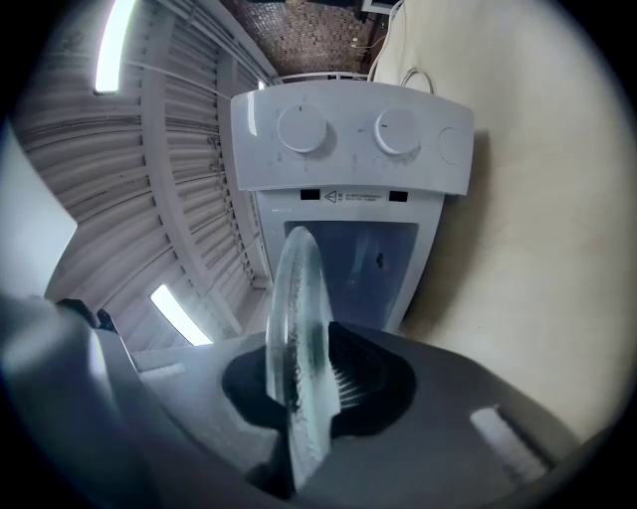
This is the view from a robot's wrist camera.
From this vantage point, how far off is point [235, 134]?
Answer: 0.10 m.
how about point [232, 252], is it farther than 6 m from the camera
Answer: No.
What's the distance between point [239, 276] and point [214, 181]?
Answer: 1.92 m.
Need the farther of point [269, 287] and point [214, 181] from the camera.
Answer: Point [269, 287].
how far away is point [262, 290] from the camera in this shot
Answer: 3.36 m.
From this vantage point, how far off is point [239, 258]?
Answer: 2.93 m.
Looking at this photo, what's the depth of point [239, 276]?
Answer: 2.91 m.
